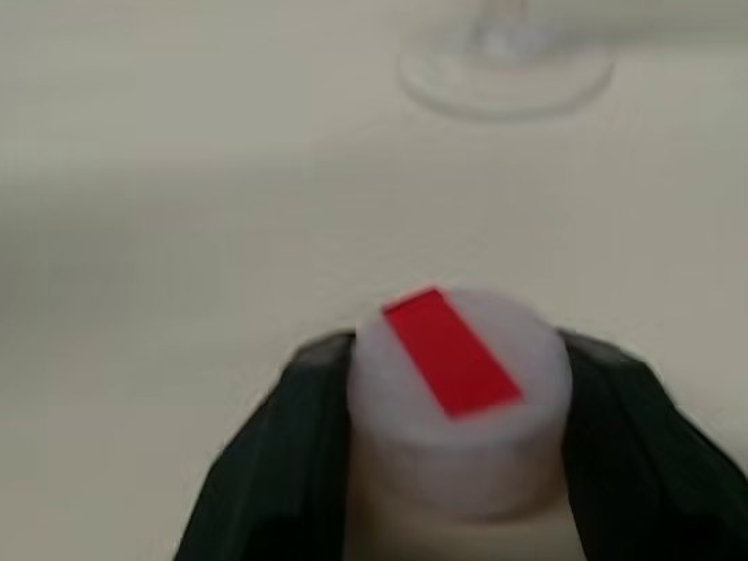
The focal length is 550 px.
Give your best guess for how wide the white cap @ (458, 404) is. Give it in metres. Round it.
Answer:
approx. 0.03 metres
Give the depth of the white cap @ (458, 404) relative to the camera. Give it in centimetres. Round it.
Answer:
approx. 8 centimetres
